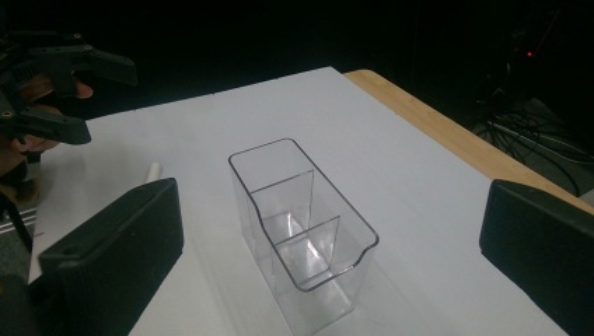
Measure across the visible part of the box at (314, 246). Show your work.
Actual size ≈ 15.6 cm
Edges: (263, 146), (348, 310)
Size in the image = √((348 - 263)² + (310 - 146)²) = 185 px
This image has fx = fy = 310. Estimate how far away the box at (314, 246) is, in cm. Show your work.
Distance from the camera = focal length · actual size / size in the image = 310 · 15.6 / 185 = 26.1 cm
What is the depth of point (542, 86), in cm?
170.5
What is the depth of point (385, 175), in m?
0.394
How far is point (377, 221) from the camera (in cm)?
33.8
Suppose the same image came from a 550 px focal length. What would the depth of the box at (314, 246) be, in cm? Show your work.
Distance from the camera = focal length · actual size / size in the image = 550 · 15.6 / 185 = 46.4 cm
